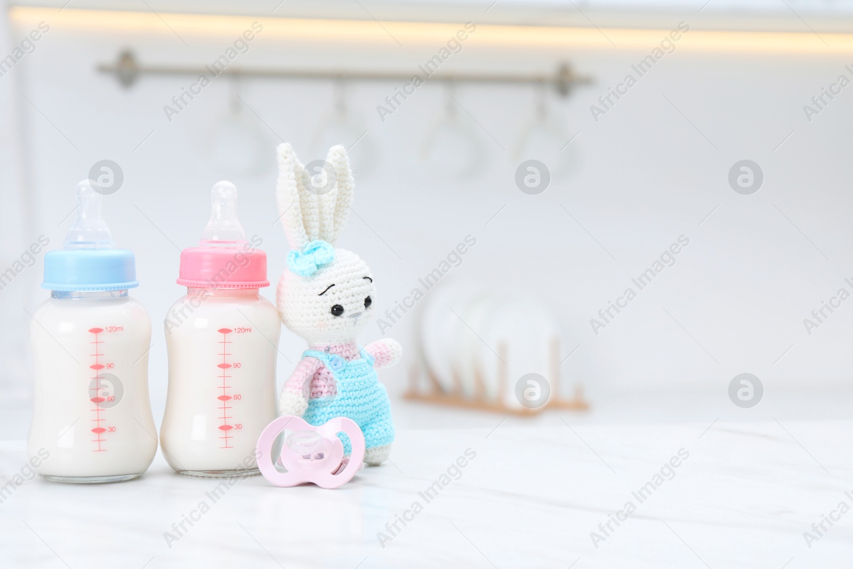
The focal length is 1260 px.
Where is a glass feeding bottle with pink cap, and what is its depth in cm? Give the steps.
Position in the image: (219, 351)
Edge pixels: (211, 473), (230, 184)
Span in pixels = sqrt((230 - 211)^2 + (473 - 184)^2) = 290 px
Real span ≈ 14.0 cm
Depth = focal length * real span / span in pixels = 1260 * 14.0 / 290 = 60.8 cm
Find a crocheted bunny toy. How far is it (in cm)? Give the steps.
Position in the image: (329, 307)
Edge pixels: (286, 143), (368, 463)
Span in pixels = sqrt((368 - 286)^2 + (463 - 143)^2) = 330 px
Real span ≈ 16.4 cm
Depth = focal length * real span / span in pixels = 1260 * 16.4 / 330 = 62.6 cm
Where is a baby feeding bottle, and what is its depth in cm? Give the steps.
Position in the image: (91, 359)
Edge pixels: (86, 180), (94, 482)
Span in pixels = sqrt((94 - 86)^2 + (482 - 180)^2) = 302 px
Real span ≈ 14.2 cm
Depth = focal length * real span / span in pixels = 1260 * 14.2 / 302 = 59.2 cm
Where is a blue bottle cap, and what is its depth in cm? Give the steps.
Position in the image: (89, 253)
Edge pixels: (85, 180), (91, 290)
Span in pixels = sqrt((91 - 85)^2 + (290 - 180)^2) = 110 px
Real span ≈ 5.2 cm
Depth = focal length * real span / span in pixels = 1260 * 5.2 / 110 = 59.6 cm
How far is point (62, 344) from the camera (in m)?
0.591
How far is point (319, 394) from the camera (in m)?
0.630
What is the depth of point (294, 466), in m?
0.607
